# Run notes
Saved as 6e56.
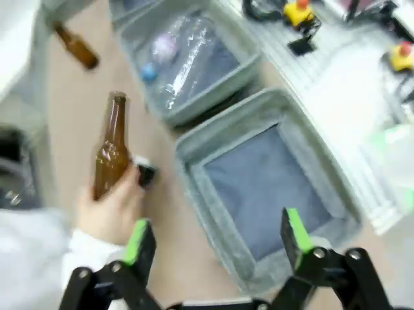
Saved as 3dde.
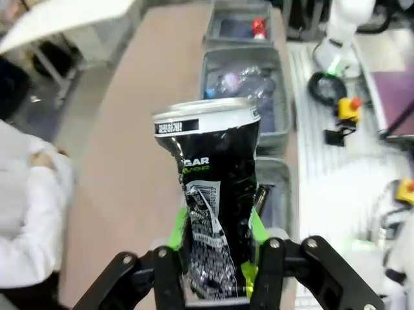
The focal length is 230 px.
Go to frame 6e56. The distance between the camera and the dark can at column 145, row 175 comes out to 0.433 m.
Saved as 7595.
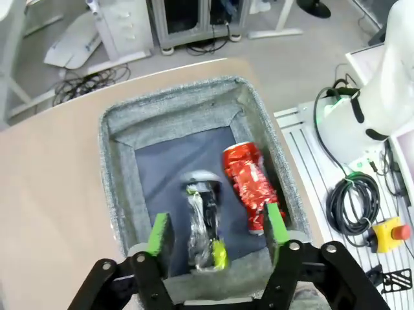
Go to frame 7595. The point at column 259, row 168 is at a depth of 0.318 m.
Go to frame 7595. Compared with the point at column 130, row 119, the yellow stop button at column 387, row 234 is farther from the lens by 0.087 m.
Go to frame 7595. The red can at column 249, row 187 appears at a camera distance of 0.307 m.
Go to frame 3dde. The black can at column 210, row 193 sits 0.114 m from the camera.
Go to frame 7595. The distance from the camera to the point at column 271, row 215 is 0.129 m.
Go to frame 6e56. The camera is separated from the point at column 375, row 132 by 0.501 m.
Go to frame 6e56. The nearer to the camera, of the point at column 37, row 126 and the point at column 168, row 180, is the point at column 168, row 180.
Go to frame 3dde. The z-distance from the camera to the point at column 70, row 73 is 1.957 m.
